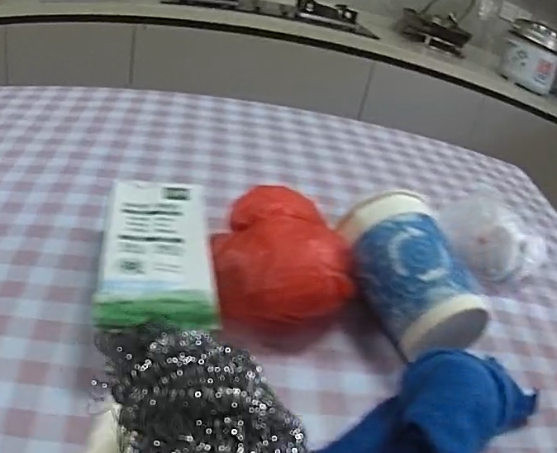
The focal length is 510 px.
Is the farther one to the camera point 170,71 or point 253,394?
point 170,71

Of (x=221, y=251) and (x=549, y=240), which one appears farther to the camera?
(x=549, y=240)

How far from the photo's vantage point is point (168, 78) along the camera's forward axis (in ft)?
5.292

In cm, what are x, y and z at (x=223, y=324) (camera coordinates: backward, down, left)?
(-26.5, 5.2, 2.9)

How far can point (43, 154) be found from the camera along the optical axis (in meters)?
0.395

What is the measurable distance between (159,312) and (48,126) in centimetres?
32.1

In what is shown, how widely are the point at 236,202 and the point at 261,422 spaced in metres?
0.206

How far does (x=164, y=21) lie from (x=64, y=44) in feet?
1.091

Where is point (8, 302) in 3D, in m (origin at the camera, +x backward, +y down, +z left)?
(-0.246, 0.036, 0.147)

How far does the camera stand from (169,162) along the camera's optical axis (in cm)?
41.5

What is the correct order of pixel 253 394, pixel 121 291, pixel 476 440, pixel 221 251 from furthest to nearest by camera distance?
pixel 221 251
pixel 121 291
pixel 476 440
pixel 253 394

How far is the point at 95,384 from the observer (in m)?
0.212

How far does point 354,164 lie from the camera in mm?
494

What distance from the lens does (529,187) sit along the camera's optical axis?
1.968 ft

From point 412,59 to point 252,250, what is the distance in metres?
1.608

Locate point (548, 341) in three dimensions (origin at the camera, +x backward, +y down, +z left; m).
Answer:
(-0.329, 0.071, -0.201)

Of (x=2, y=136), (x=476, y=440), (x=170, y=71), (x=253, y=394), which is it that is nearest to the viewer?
(x=253, y=394)

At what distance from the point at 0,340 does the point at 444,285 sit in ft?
0.754

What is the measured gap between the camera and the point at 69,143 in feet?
1.380

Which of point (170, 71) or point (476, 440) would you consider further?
point (170, 71)

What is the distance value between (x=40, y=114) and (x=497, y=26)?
2.244m

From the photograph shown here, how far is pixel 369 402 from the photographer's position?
242mm

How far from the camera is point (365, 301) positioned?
312mm
